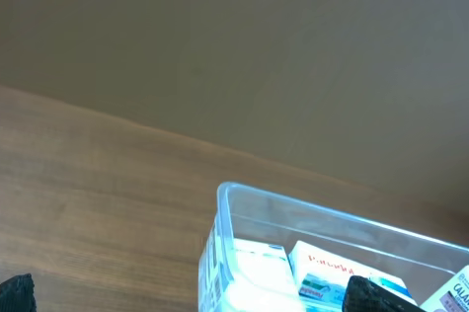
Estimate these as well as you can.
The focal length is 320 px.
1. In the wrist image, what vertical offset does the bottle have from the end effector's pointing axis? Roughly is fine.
down: 17 centimeters
